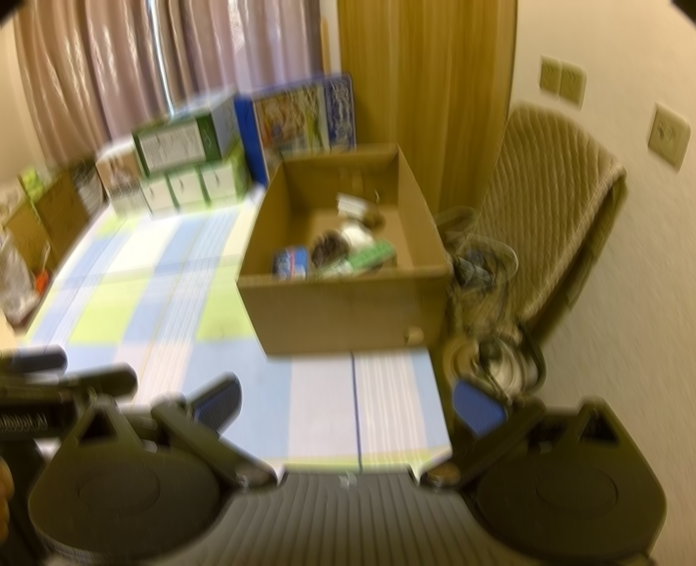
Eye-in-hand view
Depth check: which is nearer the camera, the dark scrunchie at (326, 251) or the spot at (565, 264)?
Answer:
the dark scrunchie at (326, 251)
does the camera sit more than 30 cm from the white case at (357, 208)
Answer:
yep
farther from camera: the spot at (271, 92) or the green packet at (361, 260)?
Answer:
the spot at (271, 92)
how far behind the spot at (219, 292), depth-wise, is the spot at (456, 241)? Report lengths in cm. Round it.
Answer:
57 cm
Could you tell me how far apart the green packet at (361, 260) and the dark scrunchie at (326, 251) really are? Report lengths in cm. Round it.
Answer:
5 cm
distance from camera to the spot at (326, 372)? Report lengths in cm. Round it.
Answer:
39 cm
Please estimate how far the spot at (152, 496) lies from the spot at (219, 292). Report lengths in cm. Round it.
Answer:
48 cm
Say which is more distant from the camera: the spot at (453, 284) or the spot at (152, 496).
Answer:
the spot at (453, 284)
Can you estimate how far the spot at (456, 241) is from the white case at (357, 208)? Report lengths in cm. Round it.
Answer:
64 cm
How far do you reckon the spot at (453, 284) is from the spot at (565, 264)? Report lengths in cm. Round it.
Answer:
37 cm
